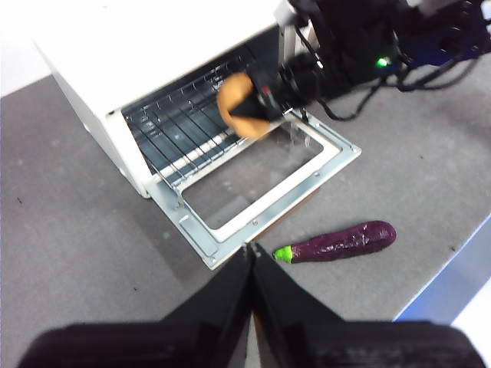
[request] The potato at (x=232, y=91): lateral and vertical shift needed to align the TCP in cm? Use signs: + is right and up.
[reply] [-2.5, +2.5]
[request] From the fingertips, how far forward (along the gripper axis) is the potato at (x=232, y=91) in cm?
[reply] 36.6
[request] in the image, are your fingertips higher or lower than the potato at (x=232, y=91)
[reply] lower
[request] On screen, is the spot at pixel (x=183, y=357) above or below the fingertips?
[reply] below
